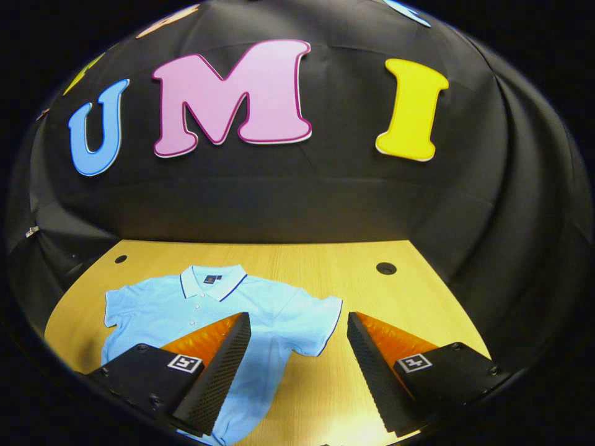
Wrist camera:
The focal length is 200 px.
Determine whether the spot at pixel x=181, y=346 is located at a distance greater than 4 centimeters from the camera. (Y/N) Y
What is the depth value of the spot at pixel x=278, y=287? 42.5 centimeters
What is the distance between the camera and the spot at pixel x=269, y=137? 38.4 centimeters
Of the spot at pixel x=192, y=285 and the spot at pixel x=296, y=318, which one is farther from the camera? The spot at pixel x=192, y=285
